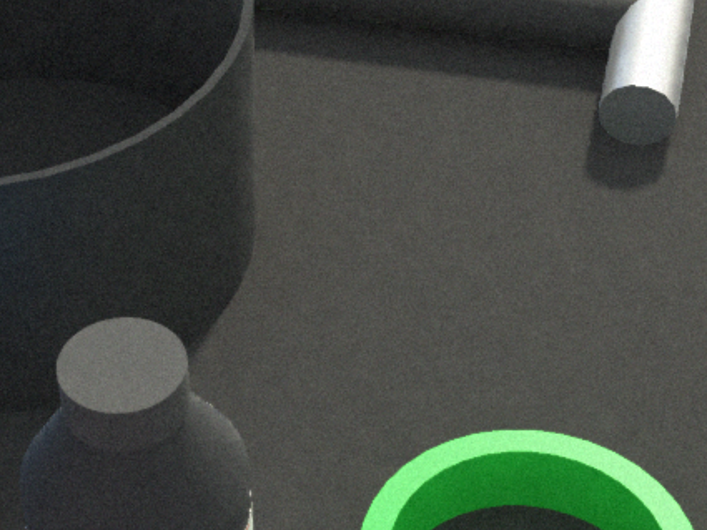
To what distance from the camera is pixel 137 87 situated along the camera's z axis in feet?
2.303

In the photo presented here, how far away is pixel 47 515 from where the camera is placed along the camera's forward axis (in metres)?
0.454

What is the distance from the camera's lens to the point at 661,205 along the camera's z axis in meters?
0.666

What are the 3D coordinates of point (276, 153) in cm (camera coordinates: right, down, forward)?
(-2.7, -3.9, 68.6)

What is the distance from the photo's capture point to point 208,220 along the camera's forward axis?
59.3 centimetres

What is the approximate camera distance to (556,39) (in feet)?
2.358

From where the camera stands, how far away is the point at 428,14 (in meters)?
0.722

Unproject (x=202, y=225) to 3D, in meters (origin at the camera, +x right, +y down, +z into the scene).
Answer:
(-0.046, -0.012, 0.591)

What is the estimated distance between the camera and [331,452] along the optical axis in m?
0.586

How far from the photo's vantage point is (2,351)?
57.8cm

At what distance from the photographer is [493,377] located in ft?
1.997
